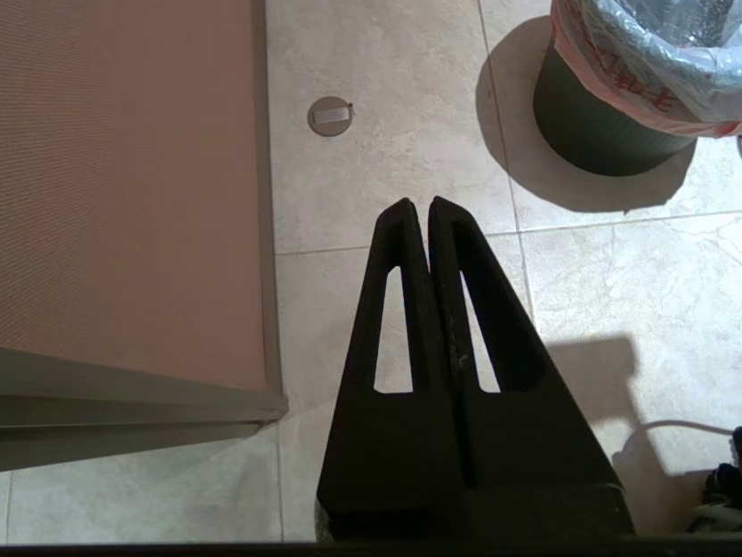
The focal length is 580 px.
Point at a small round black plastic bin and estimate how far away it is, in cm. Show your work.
Position in the image: (594, 135)
Endpoints: (536, 85), (655, 166)
Apparent span = √((655 - 536)² + (166 - 85)²) = 144 px
True span ≈ 17.6 cm
Distance from the camera = focal length · true span / apparent span = 580 · 17.6 / 144 = 70.9 cm
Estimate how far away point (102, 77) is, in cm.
28.9
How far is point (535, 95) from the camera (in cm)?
75.8
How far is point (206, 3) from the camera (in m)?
0.515
